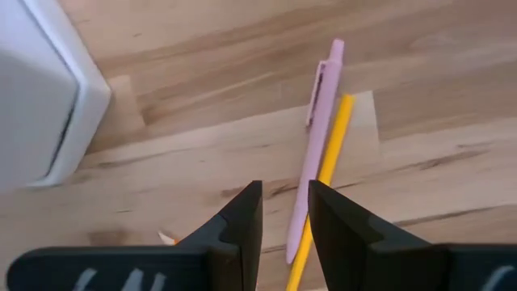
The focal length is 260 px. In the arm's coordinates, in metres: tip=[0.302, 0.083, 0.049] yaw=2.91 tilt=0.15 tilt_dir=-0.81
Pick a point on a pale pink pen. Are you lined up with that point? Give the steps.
Pale pink pen: at (320, 133)
Where the gripper would land: (291, 149)
Error right in the image ~ 0.017 m
Error up in the image ~ 0.011 m
Image right, in the arm's axes = (cos(yaw), sin(yaw)) = (cos(2.91), sin(2.91)) = (-0.973, 0.230)
Image up, in the arm's axes = (-sin(yaw), cos(yaw)) = (-0.230, -0.973)
Move = error right * image right + error up * image up = 0.017 * (-0.973, 0.230) + 0.011 * (-0.230, -0.973) = (-0.019, -0.007) m
Target = tip + move = (0.302, 0.083) + (-0.019, -0.007) = (0.283, 0.076) m
Length of the move = sqrt((-0.019)**2 + (-0.007)**2) = 0.02025 m
Lined up (within 0.02 m)? 0.02025 >= 0.02, so no
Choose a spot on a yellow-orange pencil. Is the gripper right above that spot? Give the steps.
Yellow-orange pencil: at (327, 174)
Where the gripper would land: (291, 149)
Error right in the image ~ 0.023 m
Error up in the image ~ -0.014 m
Image right, in the arm's axes = (cos(yaw), sin(yaw)) = (cos(2.91), sin(2.91)) = (-0.973, 0.230)
Image up, in the arm's axes = (-sin(yaw), cos(yaw)) = (-0.230, -0.973)
Move = error right * image right + error up * image up = 0.023 * (-0.973, 0.230) + (-0.014) * (-0.230, -0.973) = (-0.019, 0.019) m
Target = tip + move = (0.302, 0.083) + (-0.019, 0.019) = (0.283, 0.102) m
Length of the move = sqrt((-0.019)**2 + 0.019**2) = 0.027 m
Lined up (within 0.02 m)? 0.027 >= 0.02, so no
